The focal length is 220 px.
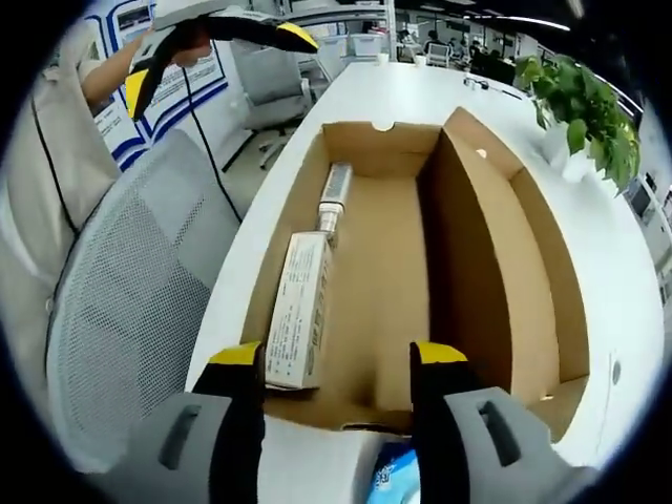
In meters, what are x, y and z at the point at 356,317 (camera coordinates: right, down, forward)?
(0.018, 0.064, 0.196)

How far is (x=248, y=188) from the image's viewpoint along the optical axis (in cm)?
155.4

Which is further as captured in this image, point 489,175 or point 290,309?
point 489,175

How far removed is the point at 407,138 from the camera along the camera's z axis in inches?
9.48

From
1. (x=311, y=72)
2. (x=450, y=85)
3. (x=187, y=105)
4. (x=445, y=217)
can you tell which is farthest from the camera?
(x=311, y=72)

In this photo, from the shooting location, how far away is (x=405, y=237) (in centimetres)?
23.9

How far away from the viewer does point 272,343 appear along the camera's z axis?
0.130 metres

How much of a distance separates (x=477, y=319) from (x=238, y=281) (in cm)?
23.8

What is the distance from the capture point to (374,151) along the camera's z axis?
0.875 ft

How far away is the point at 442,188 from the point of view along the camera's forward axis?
0.226 meters

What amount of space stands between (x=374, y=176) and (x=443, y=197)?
0.111 m

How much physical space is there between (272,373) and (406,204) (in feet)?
0.783

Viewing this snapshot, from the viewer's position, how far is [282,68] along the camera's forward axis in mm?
1280

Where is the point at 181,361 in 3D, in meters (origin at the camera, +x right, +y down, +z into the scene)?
(-0.195, 0.142, 0.199)

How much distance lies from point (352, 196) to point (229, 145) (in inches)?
77.77

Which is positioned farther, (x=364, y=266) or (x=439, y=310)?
(x=364, y=266)

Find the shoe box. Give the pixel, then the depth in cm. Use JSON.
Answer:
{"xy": [420, 264], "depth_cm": 21.8}

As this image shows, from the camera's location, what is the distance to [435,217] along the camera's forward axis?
0.803 feet
